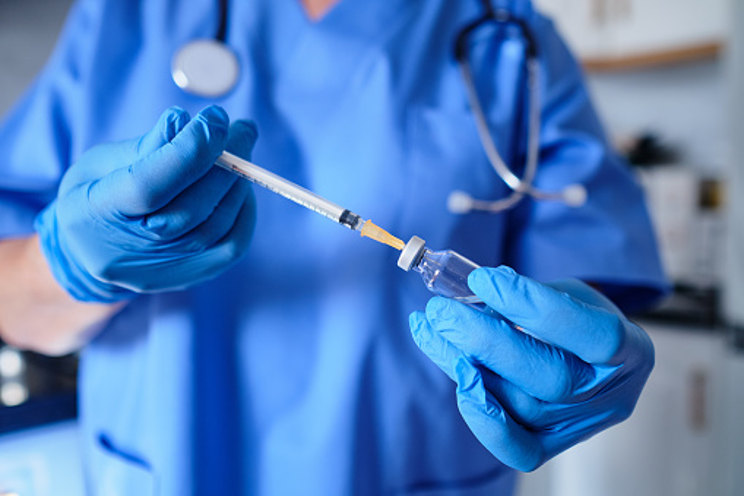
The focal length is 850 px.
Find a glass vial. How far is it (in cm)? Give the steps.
Location: (440, 271)
Edge pixels: (405, 246), (486, 306)
Size in the image = √((486 − 405)² + (306 − 246)²) = 101 px
Real size ≈ 4.5 cm
Distance = focal length × real size / size in the image = 850 × 4.5 / 101 = 37.9 cm
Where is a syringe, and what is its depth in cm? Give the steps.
Location: (306, 198)
Edge pixels: (218, 157), (404, 245)
Size in the image = √((404 − 218)² + (245 − 157)²) = 206 px
Real size ≈ 9.3 cm
Distance = focal length × real size / size in the image = 850 × 9.3 / 206 = 38.4 cm
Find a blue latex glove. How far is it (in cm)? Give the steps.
Location: (537, 363)
Edge pixels: (411, 328), (639, 392)
Size in the image = √((639 − 411)² + (392 − 328)²) = 237 px
Real size ≈ 9.9 cm
Distance = focal length × real size / size in the image = 850 × 9.9 / 237 = 35.5 cm
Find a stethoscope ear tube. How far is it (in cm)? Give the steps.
Location: (486, 133)
Edge pixels: (487, 2), (518, 201)
Size in the image = √((518 − 487)² + (201 − 2)²) = 201 px
Real size ≈ 11.4 cm
Distance = focal length × real size / size in the image = 850 × 11.4 / 201 = 48.2 cm
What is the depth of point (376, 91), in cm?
46.1
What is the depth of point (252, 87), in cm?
44.5
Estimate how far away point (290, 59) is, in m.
0.466
